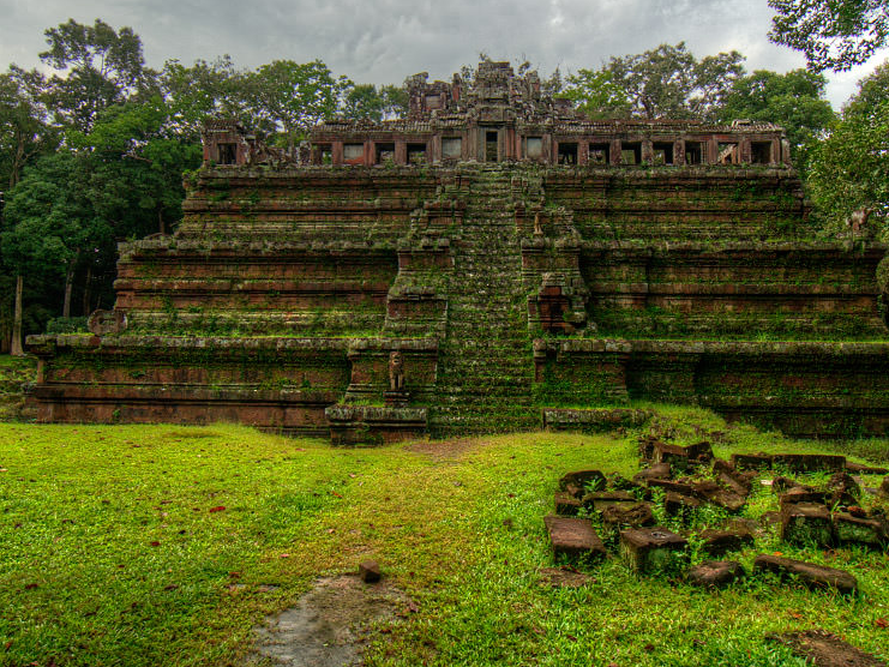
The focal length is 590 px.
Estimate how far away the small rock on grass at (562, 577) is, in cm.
388.3
